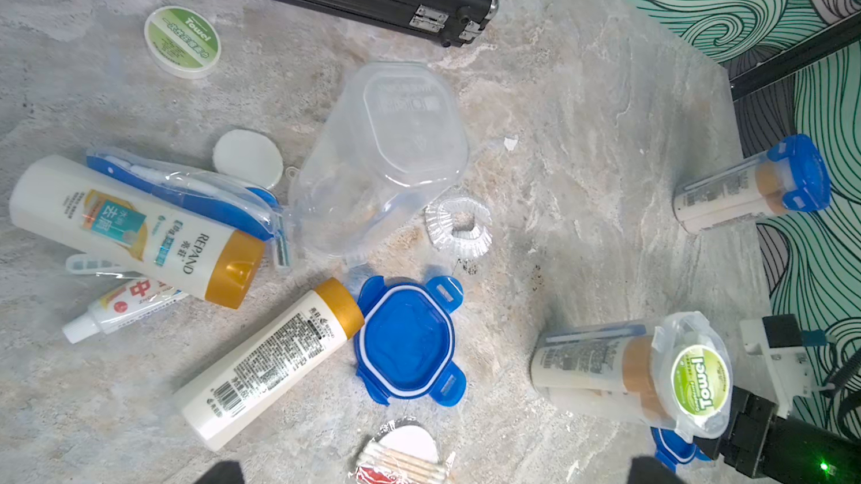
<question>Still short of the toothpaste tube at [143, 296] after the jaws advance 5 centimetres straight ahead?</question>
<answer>Yes.</answer>
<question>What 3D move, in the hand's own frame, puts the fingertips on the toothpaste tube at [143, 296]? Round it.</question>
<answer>Left 17 centimetres, then down 4 centimetres, then forward 13 centimetres.</answer>
